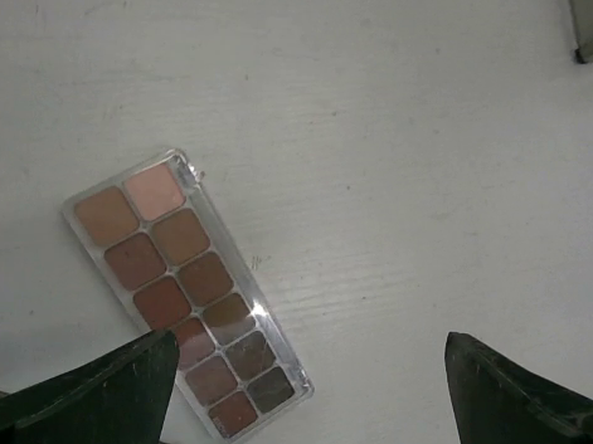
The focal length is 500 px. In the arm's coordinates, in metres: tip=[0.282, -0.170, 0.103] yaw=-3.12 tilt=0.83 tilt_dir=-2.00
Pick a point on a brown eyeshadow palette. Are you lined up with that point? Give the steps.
Brown eyeshadow palette: pixel (185, 294)
Where the gripper would land if it went straight down: (238, 297)
Error right in the picture: about -0.023 m
Error up in the picture: about 0.002 m
Picture right, in the arm's axes = (cos(yaw), sin(yaw)) = (cos(-3.12), sin(-3.12)) = (-1.000, -0.022)
Picture up, in the arm's axes = (-sin(yaw), cos(yaw)) = (0.022, -1.000)
Move = error right * picture right + error up * picture up = -0.023 * (-1.000, -0.022) + 0.002 * (0.022, -1.000) = (0.023, -0.001) m
Goal = tip + move = (0.282, -0.170) + (0.023, -0.001) = (0.305, -0.171) m
Length of the move = sqrt(0.023^2 + (-0.001)^2) = 0.023 m
Lined up (within 0.02 m)? 0.023 >= 0.02, so no
